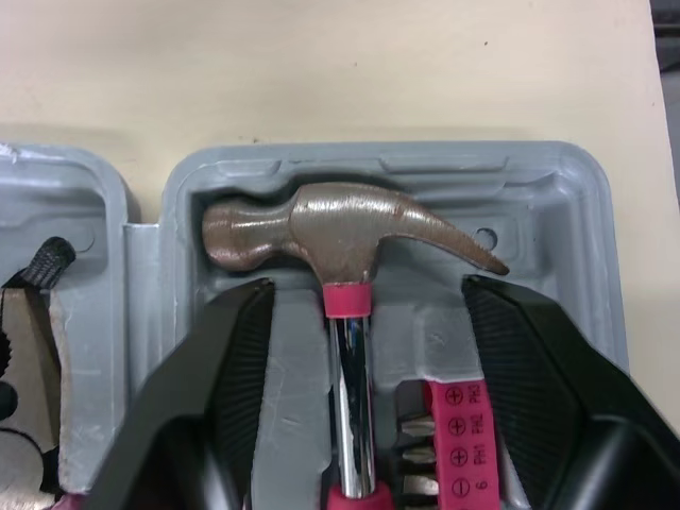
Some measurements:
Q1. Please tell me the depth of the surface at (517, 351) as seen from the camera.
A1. Roughly 7.8 centimetres.

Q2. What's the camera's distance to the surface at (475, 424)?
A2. Roughly 10.6 centimetres from the viewpoint.

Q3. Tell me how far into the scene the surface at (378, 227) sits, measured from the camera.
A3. Looks like 10.3 centimetres.

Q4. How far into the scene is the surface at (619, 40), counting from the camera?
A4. Somewhere near 12.6 centimetres.

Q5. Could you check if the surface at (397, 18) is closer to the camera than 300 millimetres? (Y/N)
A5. Y

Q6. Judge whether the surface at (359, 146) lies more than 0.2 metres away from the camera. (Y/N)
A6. N

